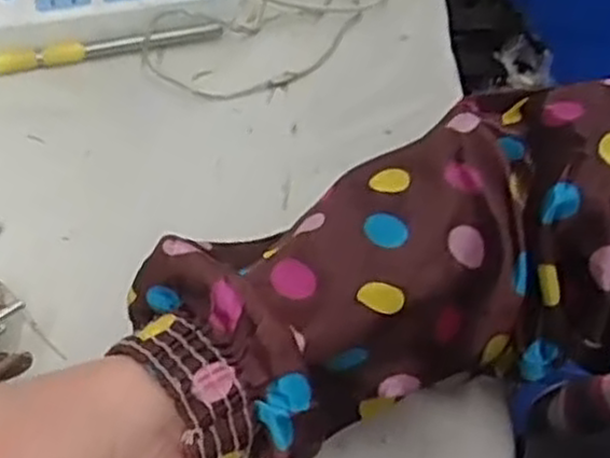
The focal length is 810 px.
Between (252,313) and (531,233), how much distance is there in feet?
0.403

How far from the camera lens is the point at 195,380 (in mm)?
262

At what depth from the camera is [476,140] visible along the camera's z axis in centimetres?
35.5

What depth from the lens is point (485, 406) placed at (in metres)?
0.374

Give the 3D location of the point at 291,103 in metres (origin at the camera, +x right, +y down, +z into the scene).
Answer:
(-0.009, -0.075, 0.490)

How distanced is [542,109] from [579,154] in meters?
0.033

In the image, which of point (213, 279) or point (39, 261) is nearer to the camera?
point (213, 279)

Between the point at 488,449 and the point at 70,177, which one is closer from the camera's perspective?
the point at 488,449

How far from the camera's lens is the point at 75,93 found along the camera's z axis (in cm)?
48.0

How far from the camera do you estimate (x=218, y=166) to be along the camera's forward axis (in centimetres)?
46.4

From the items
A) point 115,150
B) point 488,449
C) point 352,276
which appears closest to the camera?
point 352,276

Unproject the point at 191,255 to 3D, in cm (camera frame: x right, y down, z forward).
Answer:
(-4.0, 1.0, 28.5)

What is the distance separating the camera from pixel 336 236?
0.321 meters

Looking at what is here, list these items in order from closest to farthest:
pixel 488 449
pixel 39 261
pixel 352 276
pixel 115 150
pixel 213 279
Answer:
pixel 213 279 < pixel 352 276 < pixel 488 449 < pixel 39 261 < pixel 115 150

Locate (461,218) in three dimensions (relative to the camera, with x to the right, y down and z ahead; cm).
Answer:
(6.2, -0.4, 33.1)

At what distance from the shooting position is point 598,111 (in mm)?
340

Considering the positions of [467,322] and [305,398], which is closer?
[305,398]

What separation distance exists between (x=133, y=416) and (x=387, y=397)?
0.369 feet

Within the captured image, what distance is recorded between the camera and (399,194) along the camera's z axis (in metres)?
0.344

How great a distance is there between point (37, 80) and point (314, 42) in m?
0.177

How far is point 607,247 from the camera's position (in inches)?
12.68

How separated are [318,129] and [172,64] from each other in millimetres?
102

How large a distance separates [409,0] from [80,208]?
262mm
